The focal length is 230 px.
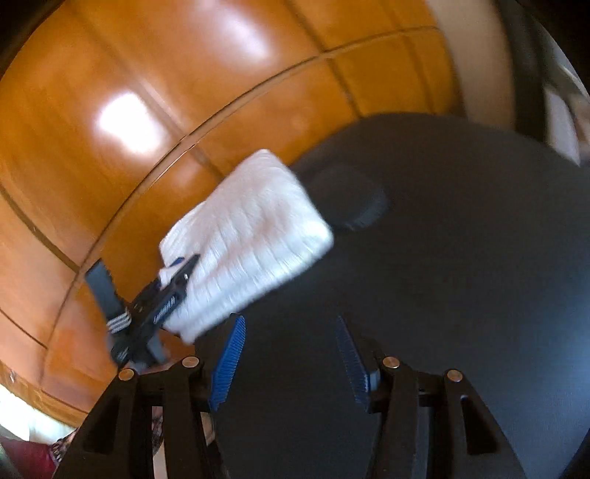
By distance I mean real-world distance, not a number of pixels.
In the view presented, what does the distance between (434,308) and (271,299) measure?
202mm

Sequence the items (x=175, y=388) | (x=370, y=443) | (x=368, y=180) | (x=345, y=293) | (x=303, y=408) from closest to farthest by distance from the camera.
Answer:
(x=175, y=388), (x=370, y=443), (x=303, y=408), (x=345, y=293), (x=368, y=180)

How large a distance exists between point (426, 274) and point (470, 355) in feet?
0.319

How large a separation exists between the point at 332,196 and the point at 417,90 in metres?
0.581

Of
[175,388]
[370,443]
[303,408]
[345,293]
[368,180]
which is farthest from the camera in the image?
[368,180]

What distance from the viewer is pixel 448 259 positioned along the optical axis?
0.198 m

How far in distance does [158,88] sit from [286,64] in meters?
0.256

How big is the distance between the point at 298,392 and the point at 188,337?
0.586 ft

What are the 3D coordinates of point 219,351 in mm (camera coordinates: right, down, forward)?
(-28, 38, 82)

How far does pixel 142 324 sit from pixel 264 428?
7.03 inches

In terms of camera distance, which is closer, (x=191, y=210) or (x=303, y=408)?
(x=303, y=408)

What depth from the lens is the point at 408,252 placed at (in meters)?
0.232

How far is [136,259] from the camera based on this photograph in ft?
1.346

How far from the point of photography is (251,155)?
417mm

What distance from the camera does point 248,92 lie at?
0.355 meters

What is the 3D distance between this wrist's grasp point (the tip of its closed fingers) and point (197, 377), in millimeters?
70

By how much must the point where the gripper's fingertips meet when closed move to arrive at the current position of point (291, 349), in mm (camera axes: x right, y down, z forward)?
(1, 68, 111)

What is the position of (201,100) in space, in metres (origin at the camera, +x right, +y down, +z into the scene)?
(-0.159, -0.284, 0.321)

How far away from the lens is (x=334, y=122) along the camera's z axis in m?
0.464

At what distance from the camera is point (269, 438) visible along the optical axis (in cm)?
18.1

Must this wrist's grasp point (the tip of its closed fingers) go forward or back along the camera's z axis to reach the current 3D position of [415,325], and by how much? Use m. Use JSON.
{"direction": "forward", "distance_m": 0.054}

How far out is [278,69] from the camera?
13.50 inches

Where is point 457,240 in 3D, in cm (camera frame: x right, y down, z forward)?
(18.6, -1.8, 20.2)

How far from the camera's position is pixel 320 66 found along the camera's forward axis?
37.2cm

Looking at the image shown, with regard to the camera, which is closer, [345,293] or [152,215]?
[345,293]

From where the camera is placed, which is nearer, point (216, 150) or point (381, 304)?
point (381, 304)

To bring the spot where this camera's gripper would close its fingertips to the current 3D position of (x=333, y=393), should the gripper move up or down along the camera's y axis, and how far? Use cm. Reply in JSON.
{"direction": "down", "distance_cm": 9.3}
